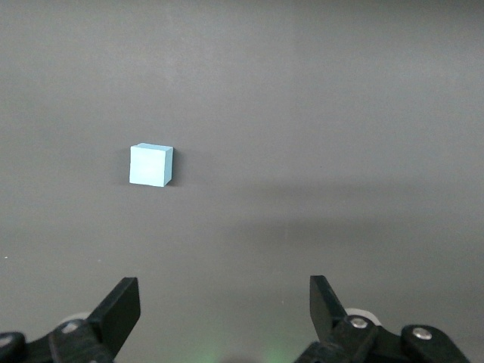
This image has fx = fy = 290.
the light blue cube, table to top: 5.6 cm
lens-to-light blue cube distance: 48.9 cm
